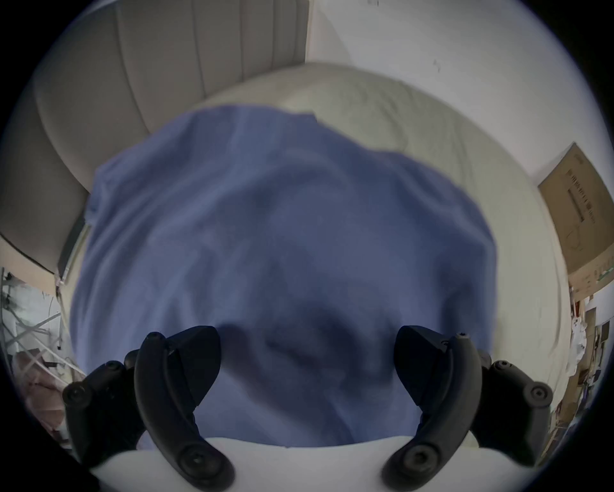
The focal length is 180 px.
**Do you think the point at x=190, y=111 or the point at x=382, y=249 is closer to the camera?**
It's the point at x=382, y=249.

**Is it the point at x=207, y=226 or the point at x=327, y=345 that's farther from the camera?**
It's the point at x=207, y=226.

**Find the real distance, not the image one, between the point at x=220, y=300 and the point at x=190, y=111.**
Just about 39.4 centimetres.

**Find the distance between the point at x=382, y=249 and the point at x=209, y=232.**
It's about 13.9 centimetres.

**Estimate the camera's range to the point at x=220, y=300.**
That's 11.4 centimetres.

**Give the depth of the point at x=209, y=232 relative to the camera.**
It's about 13.5 centimetres away.

